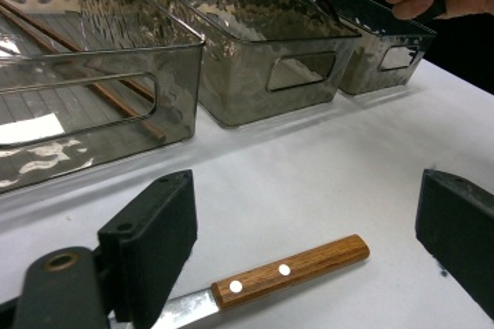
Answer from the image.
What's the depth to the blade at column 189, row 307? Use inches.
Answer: Approximately 5.2 in.
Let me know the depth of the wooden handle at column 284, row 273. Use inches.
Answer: Looks like 6.0 in.
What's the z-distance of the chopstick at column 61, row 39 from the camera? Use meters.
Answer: 0.252 m.
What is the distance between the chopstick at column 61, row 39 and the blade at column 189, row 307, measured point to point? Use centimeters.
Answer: I'd say 25.6 cm.
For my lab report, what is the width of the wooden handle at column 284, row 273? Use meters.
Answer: My estimate is 0.015 m.
